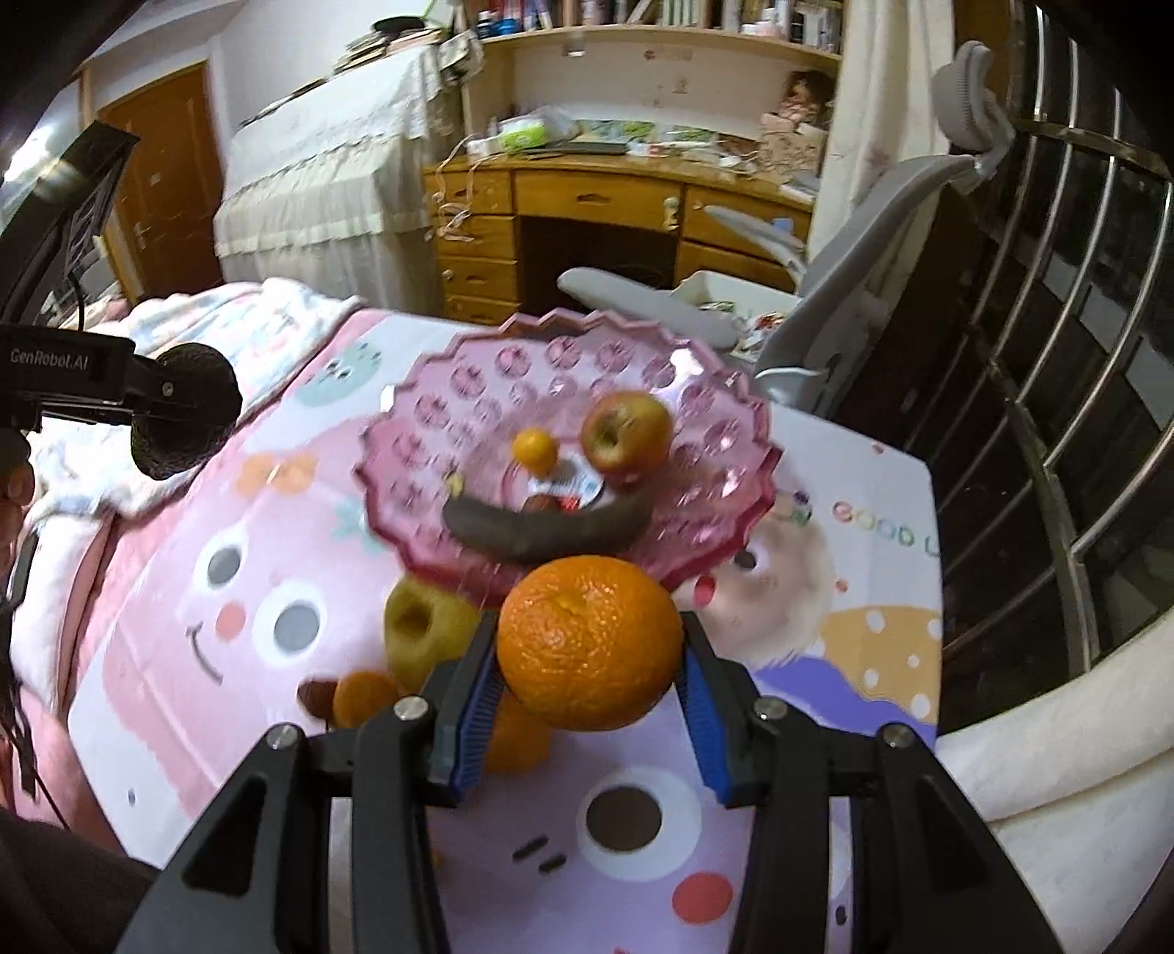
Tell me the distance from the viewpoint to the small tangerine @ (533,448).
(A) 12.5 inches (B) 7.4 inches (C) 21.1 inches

(A)

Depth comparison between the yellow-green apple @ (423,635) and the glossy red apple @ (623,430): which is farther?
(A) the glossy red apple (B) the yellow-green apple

(A)

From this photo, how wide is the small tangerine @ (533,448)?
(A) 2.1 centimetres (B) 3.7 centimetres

(B)

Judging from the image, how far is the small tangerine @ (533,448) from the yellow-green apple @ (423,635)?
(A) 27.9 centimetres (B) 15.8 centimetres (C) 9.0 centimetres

(B)

